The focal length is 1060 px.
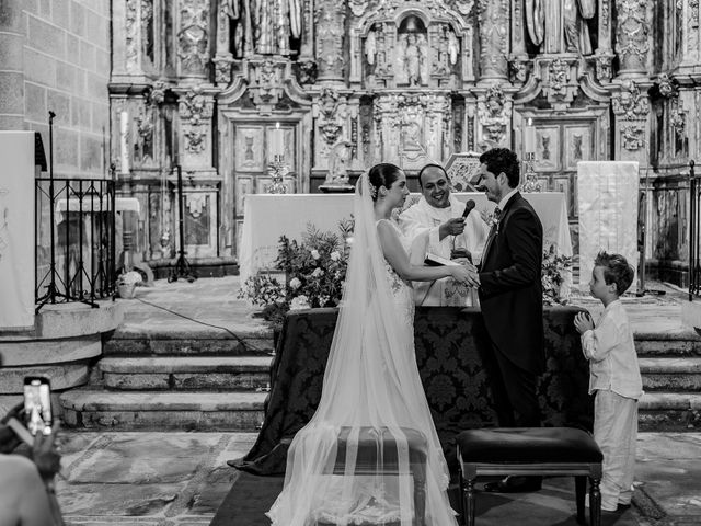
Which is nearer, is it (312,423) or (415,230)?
(312,423)

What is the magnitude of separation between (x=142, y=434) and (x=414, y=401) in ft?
8.52

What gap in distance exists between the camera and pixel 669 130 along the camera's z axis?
12594mm

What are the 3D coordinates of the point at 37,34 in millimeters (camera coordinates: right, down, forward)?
(-2763, -2018, 9406)

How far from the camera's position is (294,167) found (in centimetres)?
1322

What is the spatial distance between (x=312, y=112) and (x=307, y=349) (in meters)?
7.27

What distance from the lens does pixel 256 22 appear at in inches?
521

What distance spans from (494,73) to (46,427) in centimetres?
1112

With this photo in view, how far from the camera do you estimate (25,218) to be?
738 cm

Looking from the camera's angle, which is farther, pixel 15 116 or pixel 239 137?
pixel 239 137

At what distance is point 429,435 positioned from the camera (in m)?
5.30

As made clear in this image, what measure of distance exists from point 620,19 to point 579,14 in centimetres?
56

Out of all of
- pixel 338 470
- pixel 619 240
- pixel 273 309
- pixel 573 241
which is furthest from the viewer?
pixel 573 241

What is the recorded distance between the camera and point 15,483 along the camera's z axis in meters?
2.28

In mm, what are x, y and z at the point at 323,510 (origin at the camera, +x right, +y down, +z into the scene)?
(-128, 1180, 5086)

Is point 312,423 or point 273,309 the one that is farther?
point 273,309

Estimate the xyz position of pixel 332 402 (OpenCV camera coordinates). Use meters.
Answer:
(-0.09, 0.69, 5.29)

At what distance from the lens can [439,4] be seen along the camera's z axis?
1318cm

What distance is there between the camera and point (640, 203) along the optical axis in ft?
39.0

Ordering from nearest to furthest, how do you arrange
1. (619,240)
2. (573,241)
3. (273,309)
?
(273,309) < (619,240) < (573,241)

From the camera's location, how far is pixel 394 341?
17.5 feet

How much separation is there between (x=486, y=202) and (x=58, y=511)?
23.0 ft

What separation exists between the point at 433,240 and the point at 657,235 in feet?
22.1
